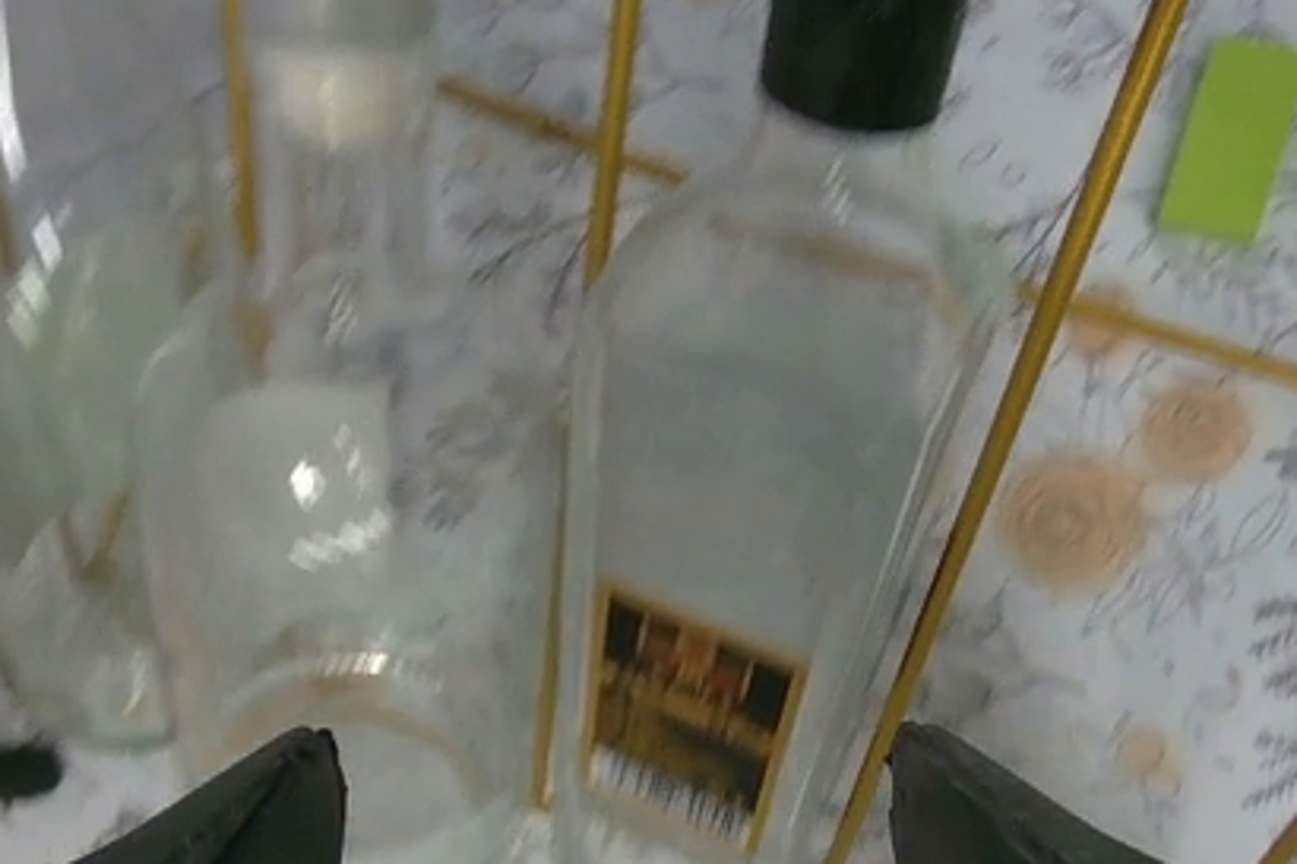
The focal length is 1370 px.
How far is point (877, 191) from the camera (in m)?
0.210
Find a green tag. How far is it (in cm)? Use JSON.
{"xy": [1254, 71], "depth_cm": 35.7}
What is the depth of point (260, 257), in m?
0.260
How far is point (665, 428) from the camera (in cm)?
23.5
